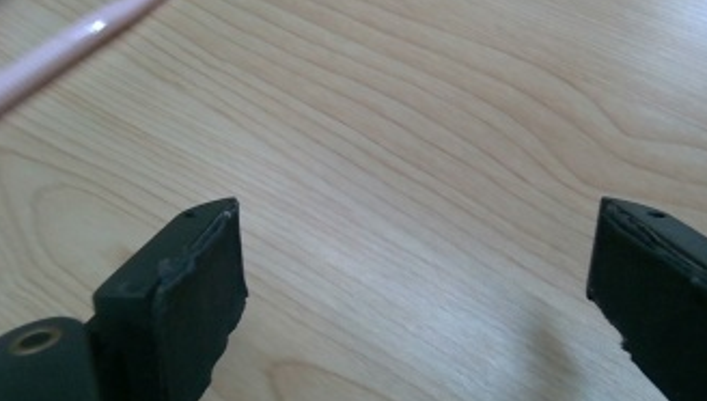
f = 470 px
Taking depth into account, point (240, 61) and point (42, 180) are 7.9 cm apart.
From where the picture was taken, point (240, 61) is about 18.1 cm away.
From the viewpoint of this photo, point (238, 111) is 16.7 cm away.
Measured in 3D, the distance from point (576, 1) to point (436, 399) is 16.1 cm.
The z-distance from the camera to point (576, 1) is 18.2 cm.
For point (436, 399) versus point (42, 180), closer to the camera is point (436, 399).
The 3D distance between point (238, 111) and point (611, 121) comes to 12.7 cm.
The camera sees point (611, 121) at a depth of 15.0 cm.
